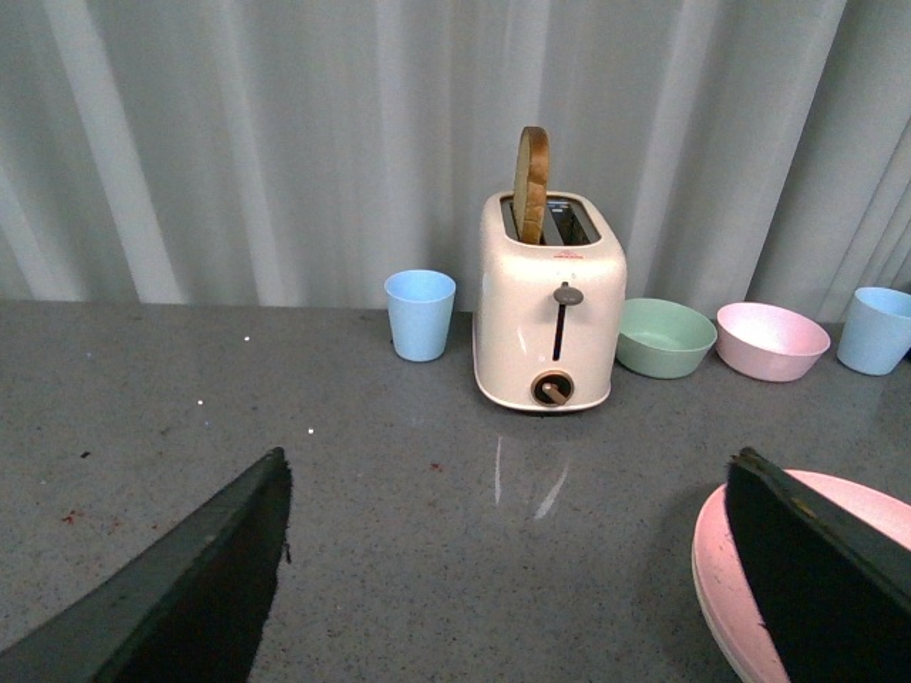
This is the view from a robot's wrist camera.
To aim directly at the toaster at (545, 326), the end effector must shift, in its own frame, down.
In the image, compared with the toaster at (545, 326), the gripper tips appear lower.
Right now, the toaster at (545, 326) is 15.8 inches from the gripper tips.
